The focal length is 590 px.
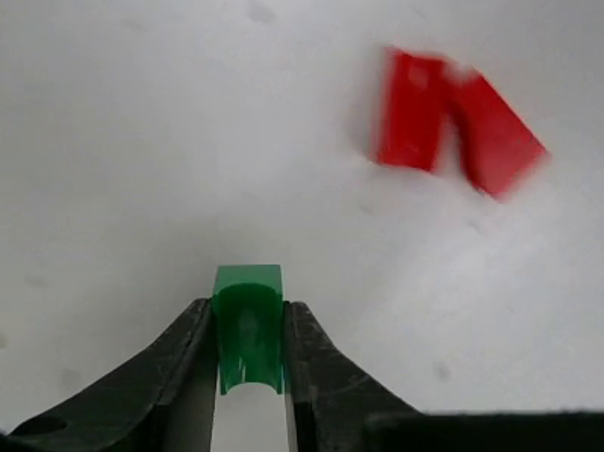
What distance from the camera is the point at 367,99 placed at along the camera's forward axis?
17.6cm

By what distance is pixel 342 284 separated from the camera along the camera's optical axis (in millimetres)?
187

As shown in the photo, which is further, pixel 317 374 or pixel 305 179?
pixel 305 179

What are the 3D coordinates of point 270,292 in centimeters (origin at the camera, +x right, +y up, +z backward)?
(-0.7, -1.5, -13.7)

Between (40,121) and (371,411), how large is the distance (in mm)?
138

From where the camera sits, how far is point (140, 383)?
0.090 m

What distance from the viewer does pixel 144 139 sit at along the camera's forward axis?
0.570ft

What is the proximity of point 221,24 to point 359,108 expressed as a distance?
0.151 ft

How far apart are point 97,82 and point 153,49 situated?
0.019 metres

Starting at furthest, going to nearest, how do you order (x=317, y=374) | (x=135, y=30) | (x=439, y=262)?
(x=439, y=262), (x=135, y=30), (x=317, y=374)

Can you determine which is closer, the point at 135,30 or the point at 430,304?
the point at 135,30

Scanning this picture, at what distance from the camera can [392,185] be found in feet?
0.595

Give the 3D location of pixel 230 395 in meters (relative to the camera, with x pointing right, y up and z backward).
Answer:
(-0.024, -0.056, -0.192)

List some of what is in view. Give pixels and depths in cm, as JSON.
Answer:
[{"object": "small green lego", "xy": [247, 328], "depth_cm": 14.2}]

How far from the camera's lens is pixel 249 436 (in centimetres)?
19.6

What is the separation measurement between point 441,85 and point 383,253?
2.06 inches

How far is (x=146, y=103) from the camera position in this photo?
17.2 centimetres

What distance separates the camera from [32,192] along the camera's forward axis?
17.4 cm
